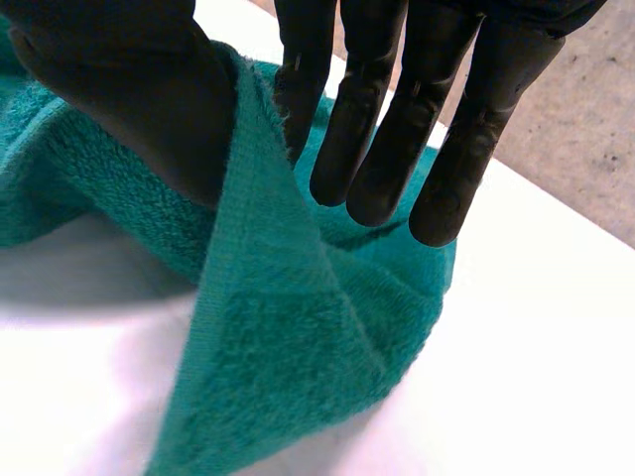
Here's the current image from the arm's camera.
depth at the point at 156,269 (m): 0.260
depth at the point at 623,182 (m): 0.486
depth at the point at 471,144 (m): 0.114
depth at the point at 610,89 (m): 0.473
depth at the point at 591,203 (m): 0.512
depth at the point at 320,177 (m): 0.143
